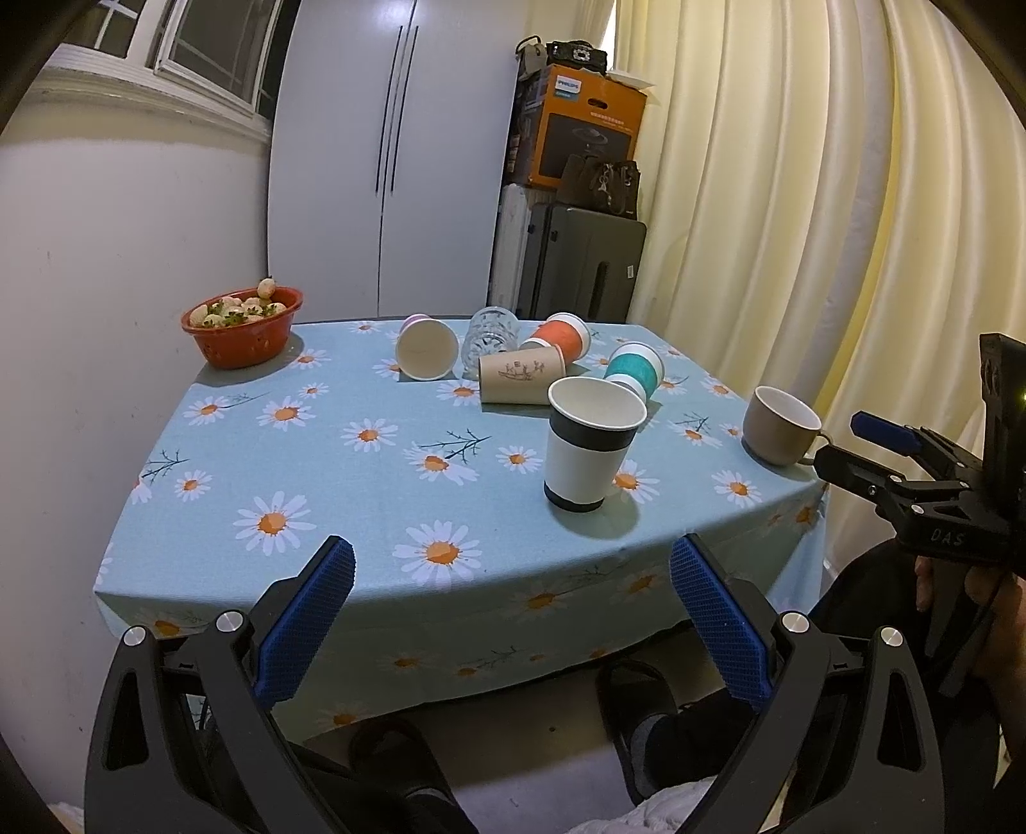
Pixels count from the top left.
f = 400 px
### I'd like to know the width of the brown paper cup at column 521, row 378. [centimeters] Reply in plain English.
The brown paper cup at column 521, row 378 measures 5.8 centimeters across.

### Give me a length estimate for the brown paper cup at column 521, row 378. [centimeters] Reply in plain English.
The physical length of the brown paper cup at column 521, row 378 comes to roughly 8.9 centimeters.

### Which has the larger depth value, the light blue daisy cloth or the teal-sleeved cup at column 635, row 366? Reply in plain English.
Between the light blue daisy cloth and the teal-sleeved cup at column 635, row 366, the more distant from the lens is the teal-sleeved cup.

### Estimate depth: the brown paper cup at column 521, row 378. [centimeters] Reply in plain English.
The estimated depth of the brown paper cup at column 521, row 378 from the camera is 41.2 centimeters.

